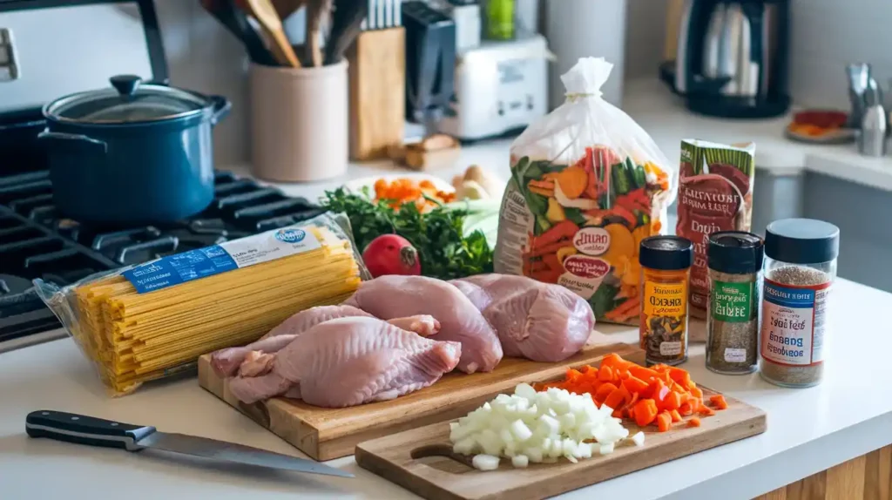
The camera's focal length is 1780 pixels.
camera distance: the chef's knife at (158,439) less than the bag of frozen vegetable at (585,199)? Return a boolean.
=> True
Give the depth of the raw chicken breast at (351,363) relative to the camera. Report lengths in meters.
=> 1.575
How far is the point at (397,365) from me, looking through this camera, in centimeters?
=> 159.2
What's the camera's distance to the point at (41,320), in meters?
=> 1.793
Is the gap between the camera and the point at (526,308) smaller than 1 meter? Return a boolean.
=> False
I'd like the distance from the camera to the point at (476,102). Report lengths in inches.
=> 102.1
